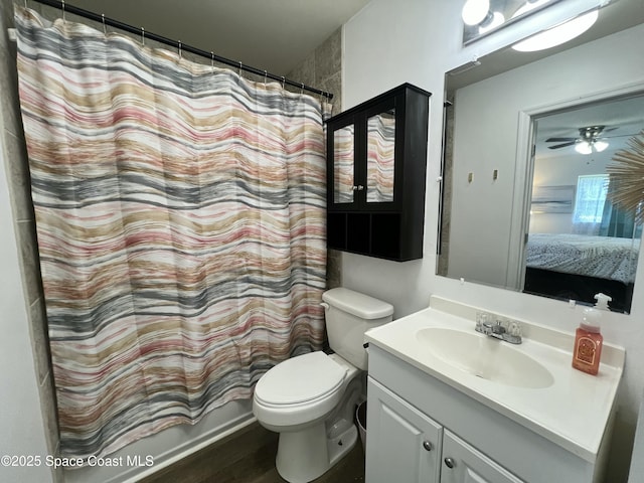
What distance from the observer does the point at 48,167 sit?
0.99 meters

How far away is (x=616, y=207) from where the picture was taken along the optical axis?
2.63 ft

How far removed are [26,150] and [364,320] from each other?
1.61 metres

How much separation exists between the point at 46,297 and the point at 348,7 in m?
2.02

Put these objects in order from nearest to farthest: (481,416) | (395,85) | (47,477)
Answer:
(481,416), (47,477), (395,85)

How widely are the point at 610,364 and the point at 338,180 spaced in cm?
134

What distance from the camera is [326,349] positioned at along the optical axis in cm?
191

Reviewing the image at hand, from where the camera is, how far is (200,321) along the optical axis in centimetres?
135

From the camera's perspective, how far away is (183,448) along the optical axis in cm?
142

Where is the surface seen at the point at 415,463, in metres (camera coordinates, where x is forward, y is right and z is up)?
(0.90, 0.32, -0.76)

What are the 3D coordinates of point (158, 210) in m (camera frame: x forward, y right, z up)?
(1.21, -0.75, 0.14)

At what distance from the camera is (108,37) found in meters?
1.06

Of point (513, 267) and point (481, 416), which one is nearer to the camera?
point (481, 416)

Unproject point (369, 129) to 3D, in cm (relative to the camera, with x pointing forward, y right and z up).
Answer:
(137, 25, 58)

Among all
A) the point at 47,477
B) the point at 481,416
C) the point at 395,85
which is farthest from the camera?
the point at 395,85

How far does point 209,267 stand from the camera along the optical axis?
137cm

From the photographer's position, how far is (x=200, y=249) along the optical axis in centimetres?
133

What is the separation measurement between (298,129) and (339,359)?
1.37m

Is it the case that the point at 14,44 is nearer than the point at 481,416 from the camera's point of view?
No

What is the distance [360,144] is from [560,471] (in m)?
1.35

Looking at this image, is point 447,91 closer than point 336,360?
Yes

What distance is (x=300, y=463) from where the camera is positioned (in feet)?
4.20

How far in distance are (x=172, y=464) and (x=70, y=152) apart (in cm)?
157
